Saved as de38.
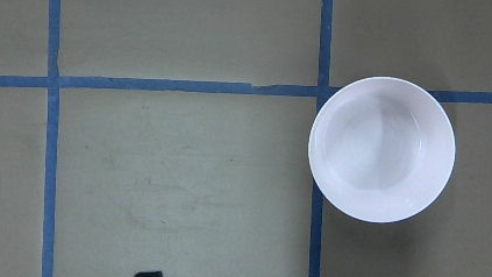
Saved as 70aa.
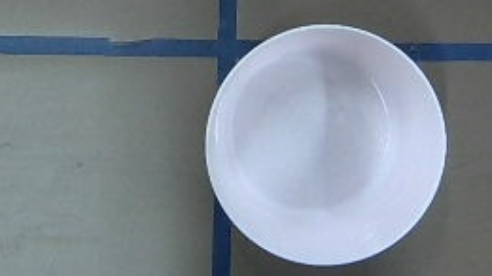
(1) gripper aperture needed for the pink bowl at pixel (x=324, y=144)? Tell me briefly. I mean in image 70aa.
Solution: roughly 11.9cm
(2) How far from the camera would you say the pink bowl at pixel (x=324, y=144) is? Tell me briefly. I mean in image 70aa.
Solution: Its depth is about 47.0cm.
